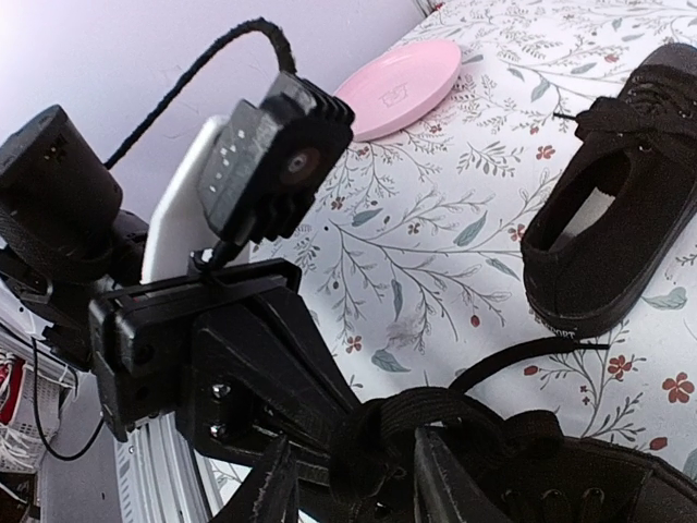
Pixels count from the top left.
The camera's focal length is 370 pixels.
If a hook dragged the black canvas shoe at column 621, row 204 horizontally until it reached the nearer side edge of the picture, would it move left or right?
right
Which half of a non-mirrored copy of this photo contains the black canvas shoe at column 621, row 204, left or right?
right
